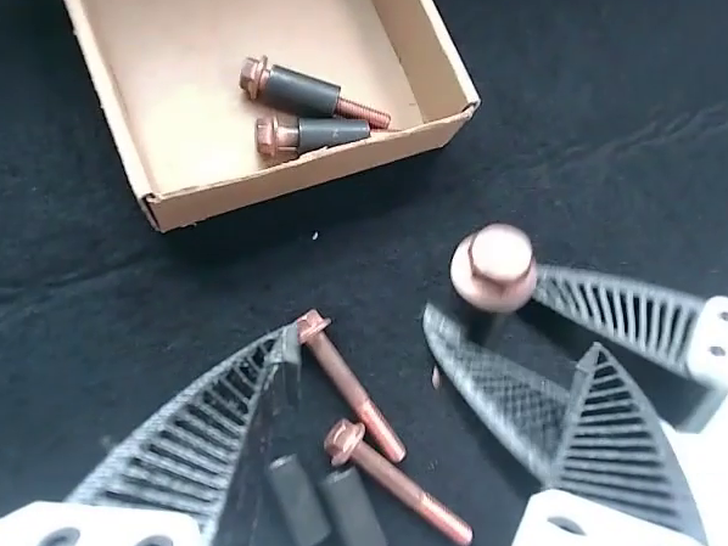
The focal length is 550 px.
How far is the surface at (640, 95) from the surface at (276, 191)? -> 23.5 cm
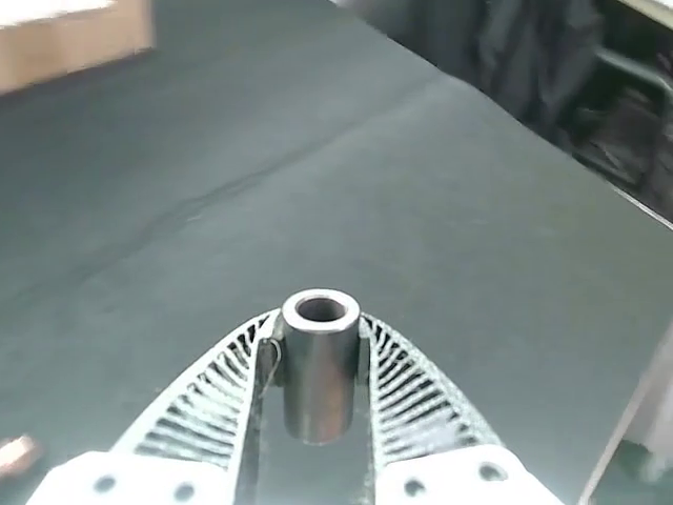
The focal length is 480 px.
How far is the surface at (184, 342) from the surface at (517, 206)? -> 29.3 cm
